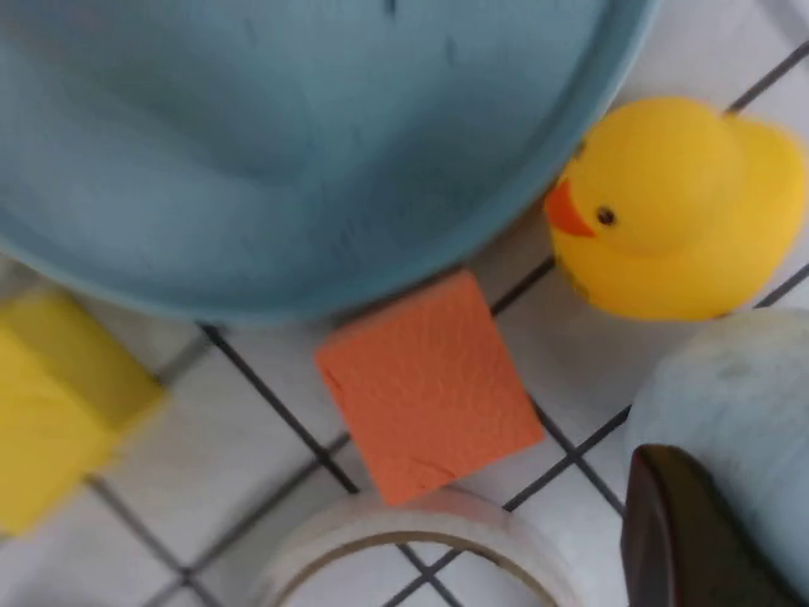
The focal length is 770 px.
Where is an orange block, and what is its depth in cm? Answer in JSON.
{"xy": [431, 381], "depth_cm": 16.5}
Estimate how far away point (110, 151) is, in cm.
19.4
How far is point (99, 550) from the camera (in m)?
0.208
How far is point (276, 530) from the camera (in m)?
0.205
